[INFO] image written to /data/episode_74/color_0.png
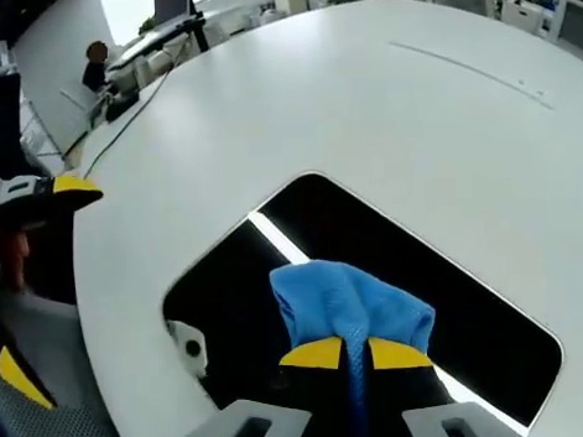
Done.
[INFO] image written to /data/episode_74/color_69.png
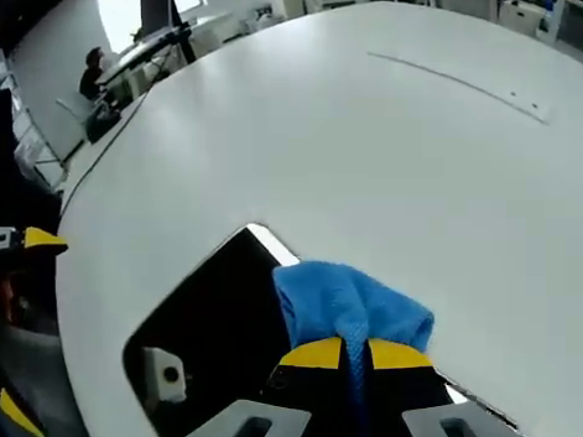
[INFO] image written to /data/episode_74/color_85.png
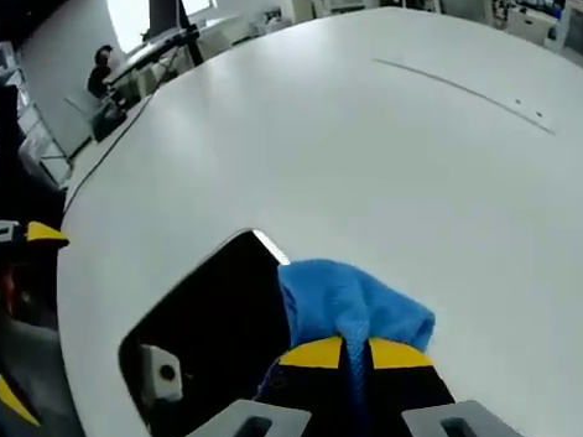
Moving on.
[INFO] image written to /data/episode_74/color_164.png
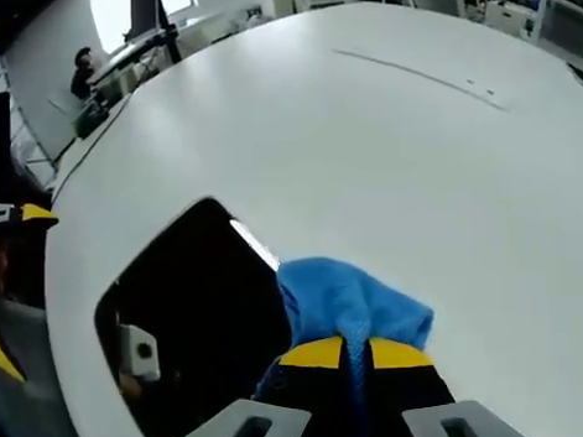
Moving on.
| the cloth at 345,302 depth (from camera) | 11.6 cm |
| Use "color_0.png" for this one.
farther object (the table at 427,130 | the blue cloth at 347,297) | the table |
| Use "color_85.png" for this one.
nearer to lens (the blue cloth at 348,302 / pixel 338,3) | the blue cloth at 348,302 |
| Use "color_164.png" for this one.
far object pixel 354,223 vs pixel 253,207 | pixel 253,207 |
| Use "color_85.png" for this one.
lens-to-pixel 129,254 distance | 22.0 cm |
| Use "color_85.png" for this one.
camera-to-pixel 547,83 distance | 24.6 cm |
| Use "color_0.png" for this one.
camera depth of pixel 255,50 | 46.6 cm |
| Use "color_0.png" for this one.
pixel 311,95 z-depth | 28.4 cm |
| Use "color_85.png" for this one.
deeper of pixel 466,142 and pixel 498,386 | pixel 466,142 |
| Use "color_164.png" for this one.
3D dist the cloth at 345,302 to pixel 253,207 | 11.3 cm |
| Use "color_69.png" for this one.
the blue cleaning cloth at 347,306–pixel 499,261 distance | 10.8 cm |
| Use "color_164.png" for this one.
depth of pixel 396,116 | 23.6 cm |
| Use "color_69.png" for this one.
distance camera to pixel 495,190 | 15.6 cm |
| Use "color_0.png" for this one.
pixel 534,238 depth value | 12.4 cm |
